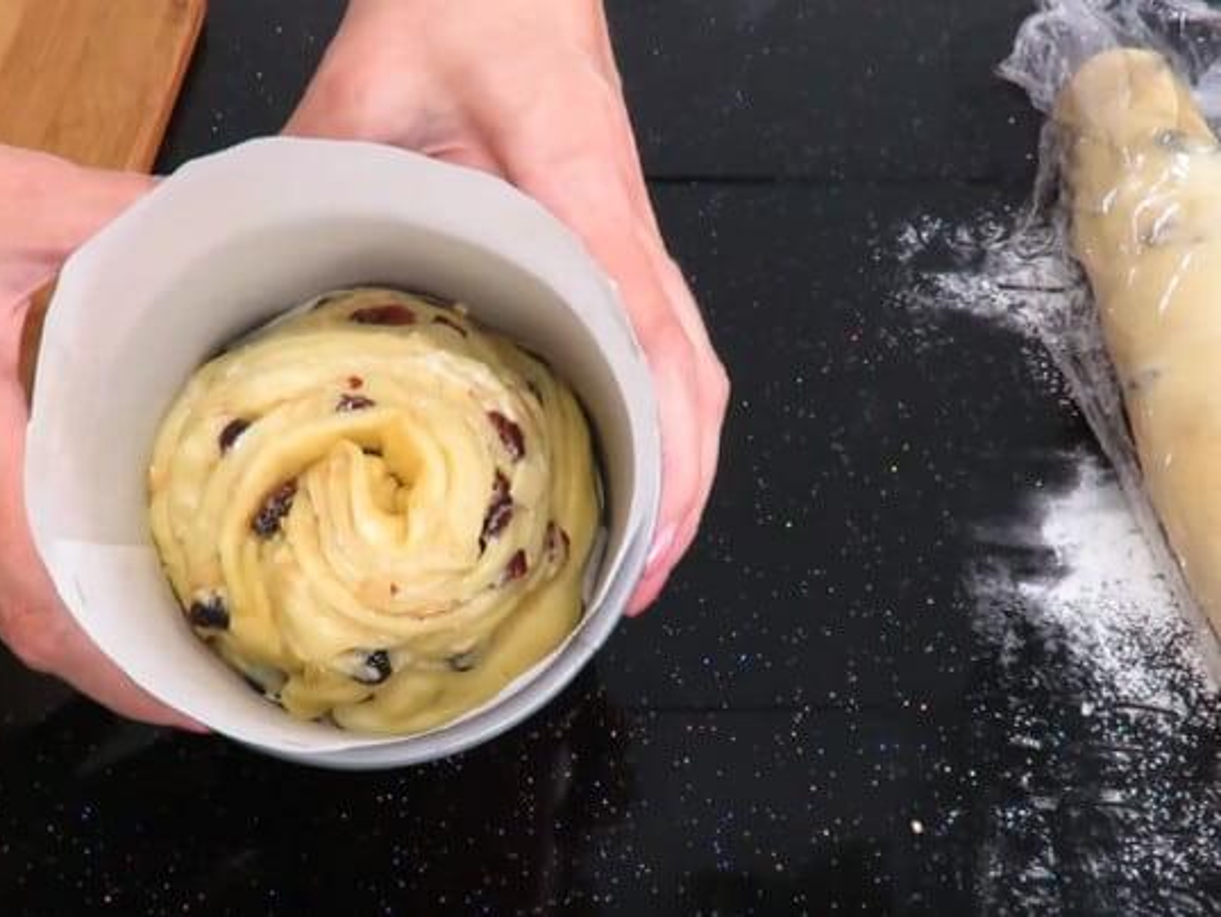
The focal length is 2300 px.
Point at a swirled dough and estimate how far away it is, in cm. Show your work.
Position in the image: (377, 511)
Edges: (155, 448), (582, 566)
Span in the image = sqrt((582 - 155)^2 + (566 - 448)^2) = 443 px
Actual span: about 10.5 cm
Depth = focal length * actual span / span in the image = 2300 * 10.5 / 443 = 54.5 cm
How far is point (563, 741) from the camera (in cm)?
62.9
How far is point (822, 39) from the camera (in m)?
0.749
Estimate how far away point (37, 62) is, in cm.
72.8
